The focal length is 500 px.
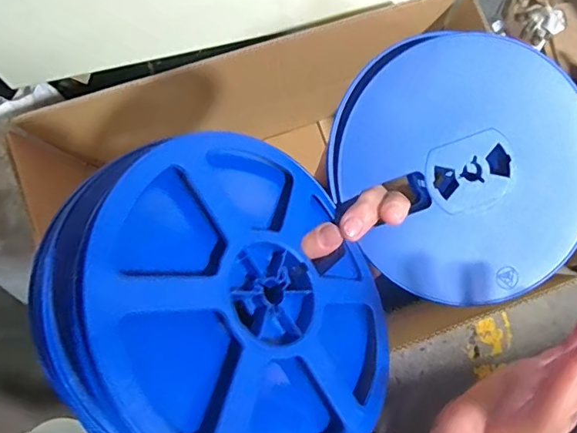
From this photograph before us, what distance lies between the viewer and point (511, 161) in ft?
1.03

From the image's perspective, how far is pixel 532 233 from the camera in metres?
0.32

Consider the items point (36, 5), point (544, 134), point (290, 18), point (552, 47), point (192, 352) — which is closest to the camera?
point (192, 352)

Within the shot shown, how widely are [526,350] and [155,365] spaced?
1407 mm

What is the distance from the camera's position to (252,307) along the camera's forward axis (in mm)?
252

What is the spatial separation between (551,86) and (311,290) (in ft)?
0.66

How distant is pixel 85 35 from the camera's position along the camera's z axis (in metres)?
0.77

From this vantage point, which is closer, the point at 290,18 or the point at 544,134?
the point at 544,134

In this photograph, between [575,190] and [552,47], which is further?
[552,47]

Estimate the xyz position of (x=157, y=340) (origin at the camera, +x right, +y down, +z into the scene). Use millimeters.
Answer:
(-54, 52, 220)

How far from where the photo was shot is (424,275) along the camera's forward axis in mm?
322

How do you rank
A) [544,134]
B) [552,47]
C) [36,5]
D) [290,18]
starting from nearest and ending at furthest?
[544,134] → [36,5] → [290,18] → [552,47]

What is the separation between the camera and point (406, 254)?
1.054 feet

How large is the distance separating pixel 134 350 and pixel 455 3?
678 millimetres

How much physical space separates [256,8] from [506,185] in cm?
57.7

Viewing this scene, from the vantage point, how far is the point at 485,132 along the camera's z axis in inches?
12.30

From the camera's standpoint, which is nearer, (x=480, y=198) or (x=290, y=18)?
(x=480, y=198)

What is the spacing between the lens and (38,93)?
35.77 inches

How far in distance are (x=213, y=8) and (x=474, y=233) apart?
0.60 m

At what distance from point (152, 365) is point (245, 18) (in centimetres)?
67.5

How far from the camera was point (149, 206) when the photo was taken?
0.764 ft

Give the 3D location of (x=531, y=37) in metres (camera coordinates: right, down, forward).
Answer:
(0.794, -0.586, 1.543)

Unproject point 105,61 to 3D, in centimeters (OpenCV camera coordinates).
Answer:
(-28.6, -24.6, 82.0)
